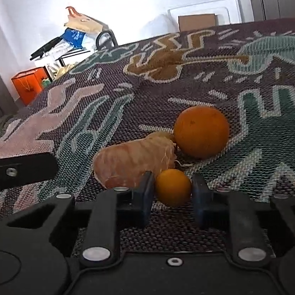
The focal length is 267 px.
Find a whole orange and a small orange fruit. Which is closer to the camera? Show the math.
Whole orange: at (202, 131), depth ≈ 19.2 cm
Small orange fruit: at (173, 187), depth ≈ 12.5 cm
Compare the depths: 12.5 < 19.2
Closer to the camera: small orange fruit
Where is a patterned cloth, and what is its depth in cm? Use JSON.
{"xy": [257, 164], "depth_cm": 18.4}
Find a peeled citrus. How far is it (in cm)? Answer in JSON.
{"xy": [132, 166], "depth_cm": 19.1}
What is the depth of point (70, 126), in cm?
30.1
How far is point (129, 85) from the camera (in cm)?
34.4
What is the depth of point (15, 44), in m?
2.206
